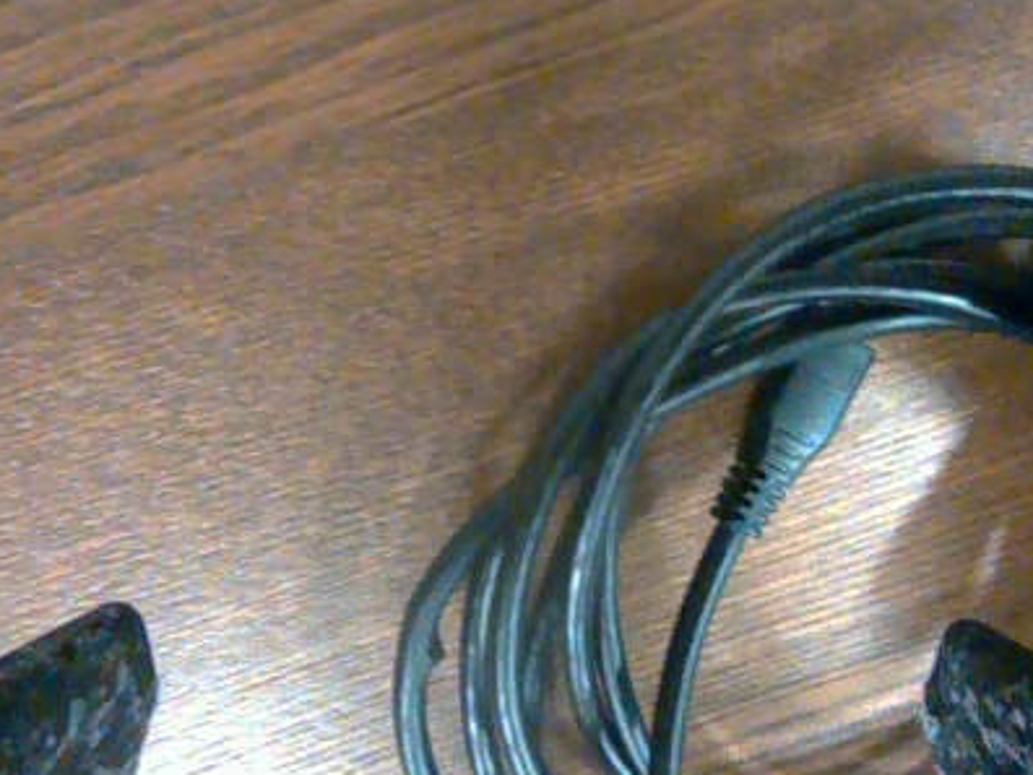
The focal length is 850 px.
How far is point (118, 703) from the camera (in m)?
0.087
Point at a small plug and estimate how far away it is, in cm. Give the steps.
Location: (802, 399)
Edge pixels: (737, 528), (826, 349)
Size in pixels = sqrt((826 - 737)^2 + (528 - 349)^2) = 200 px
Physical size ≈ 3.4 cm
Depth = focal length * physical size / size in pixels = 850 * 3.4 / 200 = 14.4 cm
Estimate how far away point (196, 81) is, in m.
0.144
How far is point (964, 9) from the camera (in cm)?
14.5
